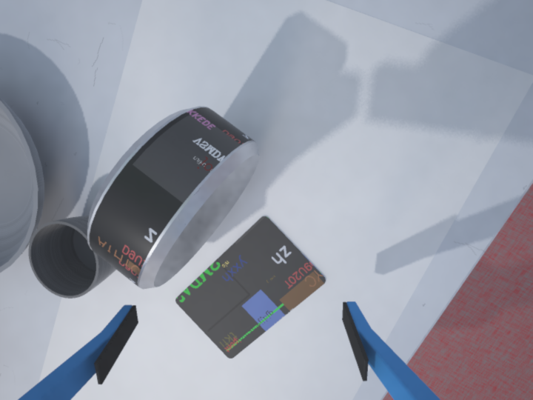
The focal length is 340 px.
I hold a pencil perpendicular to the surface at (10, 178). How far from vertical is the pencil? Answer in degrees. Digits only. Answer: 0
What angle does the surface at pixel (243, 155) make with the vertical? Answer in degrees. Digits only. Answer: 14
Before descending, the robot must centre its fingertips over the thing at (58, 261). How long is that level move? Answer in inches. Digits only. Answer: 4.2
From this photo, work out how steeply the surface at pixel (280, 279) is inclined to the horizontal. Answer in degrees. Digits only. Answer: 0
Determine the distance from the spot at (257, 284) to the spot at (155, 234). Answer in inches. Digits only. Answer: 4.0
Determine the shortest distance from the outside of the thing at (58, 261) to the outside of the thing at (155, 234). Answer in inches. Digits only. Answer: 0.9
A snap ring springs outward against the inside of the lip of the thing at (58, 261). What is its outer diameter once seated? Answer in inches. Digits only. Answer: 1.7
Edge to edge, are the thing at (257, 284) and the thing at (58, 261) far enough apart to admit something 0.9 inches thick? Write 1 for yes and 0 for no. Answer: 1
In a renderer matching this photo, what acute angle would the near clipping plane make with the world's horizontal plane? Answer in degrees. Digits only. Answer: 15
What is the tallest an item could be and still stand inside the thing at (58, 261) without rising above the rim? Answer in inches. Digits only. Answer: 1.2
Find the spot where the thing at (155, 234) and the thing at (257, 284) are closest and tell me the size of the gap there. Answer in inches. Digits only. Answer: 0.6
